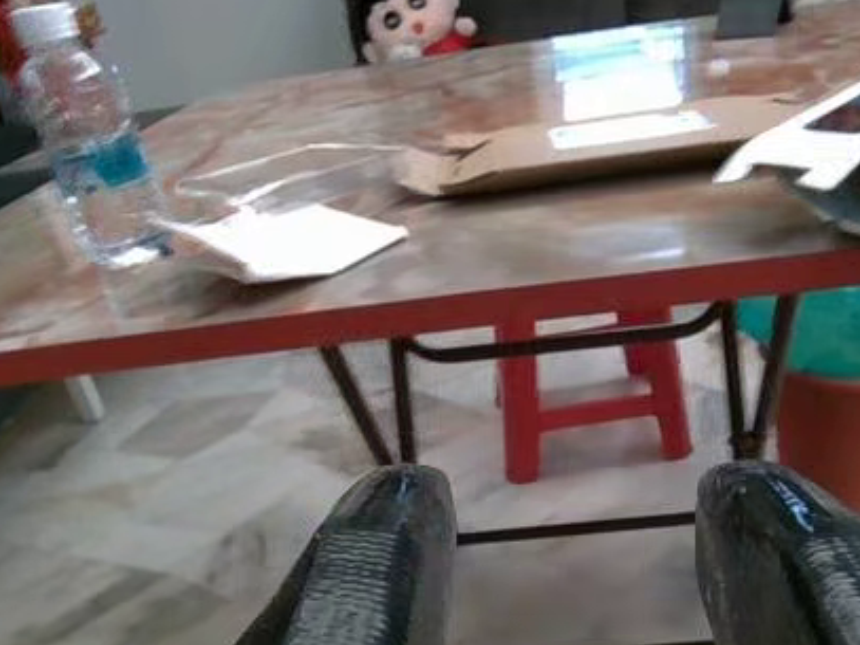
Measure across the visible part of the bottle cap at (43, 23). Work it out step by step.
Real span ≈ 3.1 cm
Edge pixels: (13, 31), (75, 16)
Span in pixels = √((75 − 13)² + (31 − 16)²) = 64 px
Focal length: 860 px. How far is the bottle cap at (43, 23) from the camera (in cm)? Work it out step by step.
Distance = focal length × real span ÷ span in pixels = 860 × 3.1 ÷ 64 = 41.7 cm
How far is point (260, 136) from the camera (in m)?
0.80
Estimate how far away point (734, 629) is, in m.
0.09
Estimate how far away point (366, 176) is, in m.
0.59
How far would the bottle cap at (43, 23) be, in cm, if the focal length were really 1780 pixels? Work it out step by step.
Distance = focal length × real span ÷ span in pixels = 1780 × 3.1 ÷ 64 = 86.2 cm
